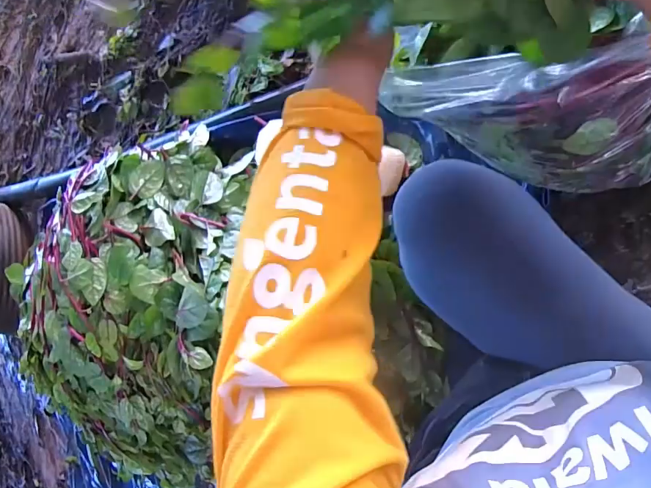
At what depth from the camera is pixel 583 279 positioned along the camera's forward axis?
1.311 feet

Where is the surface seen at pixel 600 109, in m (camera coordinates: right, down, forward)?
(0.300, -0.148, 0.415)

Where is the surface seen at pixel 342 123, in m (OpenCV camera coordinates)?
(0.010, -0.084, 0.311)

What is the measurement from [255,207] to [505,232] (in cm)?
24.8

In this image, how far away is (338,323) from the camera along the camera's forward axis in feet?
0.893

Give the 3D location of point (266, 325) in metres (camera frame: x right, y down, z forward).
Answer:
(-0.035, 0.046, 0.252)

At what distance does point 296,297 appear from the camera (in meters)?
0.262

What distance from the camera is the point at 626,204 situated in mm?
693

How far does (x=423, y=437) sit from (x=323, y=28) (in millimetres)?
426

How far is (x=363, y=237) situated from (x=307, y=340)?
0.273ft

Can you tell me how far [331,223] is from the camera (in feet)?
0.924

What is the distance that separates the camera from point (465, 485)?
237 mm

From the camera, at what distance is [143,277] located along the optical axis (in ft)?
2.668

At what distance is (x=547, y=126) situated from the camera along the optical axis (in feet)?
1.494

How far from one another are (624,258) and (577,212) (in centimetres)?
12.8

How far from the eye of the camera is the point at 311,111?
0.312 m
